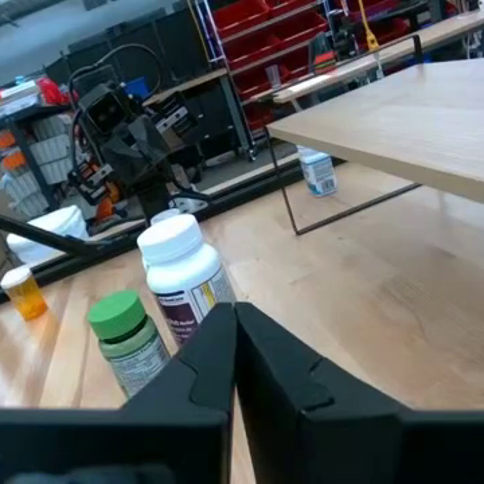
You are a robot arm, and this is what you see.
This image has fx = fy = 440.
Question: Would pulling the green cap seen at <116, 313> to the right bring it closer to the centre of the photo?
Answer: yes

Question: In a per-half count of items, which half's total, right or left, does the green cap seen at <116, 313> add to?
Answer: left

